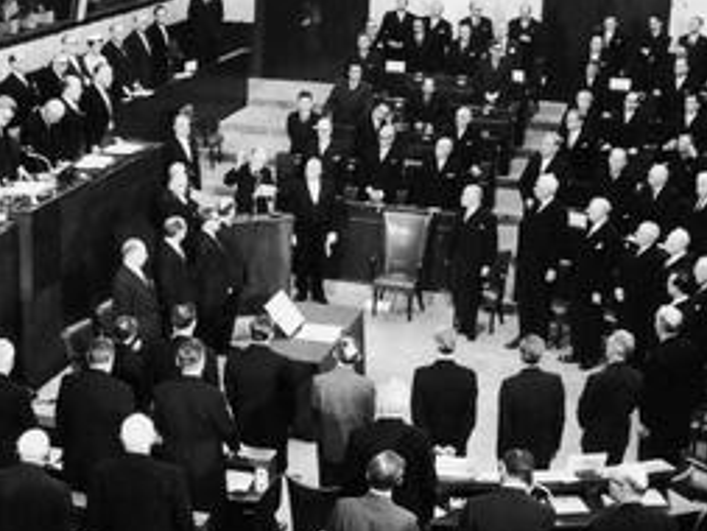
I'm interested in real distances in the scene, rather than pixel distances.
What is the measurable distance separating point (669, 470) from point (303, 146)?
281 inches

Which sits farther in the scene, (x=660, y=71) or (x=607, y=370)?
(x=660, y=71)

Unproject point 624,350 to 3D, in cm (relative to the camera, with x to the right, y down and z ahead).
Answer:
(182, 57, 926)

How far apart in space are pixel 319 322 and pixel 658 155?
493 cm

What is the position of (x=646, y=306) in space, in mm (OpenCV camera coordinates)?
(2564, 352, 12027)

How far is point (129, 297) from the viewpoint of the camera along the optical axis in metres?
11.1

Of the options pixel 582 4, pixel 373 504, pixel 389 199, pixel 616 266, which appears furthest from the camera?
pixel 582 4

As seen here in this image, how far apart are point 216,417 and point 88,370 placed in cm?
83

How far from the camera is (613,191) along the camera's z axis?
1373 cm

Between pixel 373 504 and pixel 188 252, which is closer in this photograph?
pixel 373 504

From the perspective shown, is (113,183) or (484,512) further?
(113,183)

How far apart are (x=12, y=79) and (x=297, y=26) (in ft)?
26.9

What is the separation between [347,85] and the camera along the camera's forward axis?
17494mm

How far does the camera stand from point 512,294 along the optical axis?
14539 mm

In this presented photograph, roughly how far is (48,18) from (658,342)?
1009 centimetres

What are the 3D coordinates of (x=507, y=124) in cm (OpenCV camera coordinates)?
(199, -183, 1768)

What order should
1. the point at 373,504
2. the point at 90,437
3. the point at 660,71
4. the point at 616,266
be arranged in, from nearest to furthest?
the point at 373,504, the point at 90,437, the point at 616,266, the point at 660,71

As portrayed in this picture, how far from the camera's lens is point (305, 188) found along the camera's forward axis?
550 inches

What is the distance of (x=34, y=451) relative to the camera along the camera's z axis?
738 cm

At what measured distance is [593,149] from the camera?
14.9 m

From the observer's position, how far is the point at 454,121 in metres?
16.1

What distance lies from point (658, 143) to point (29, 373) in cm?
808

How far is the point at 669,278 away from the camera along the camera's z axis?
11.4 metres
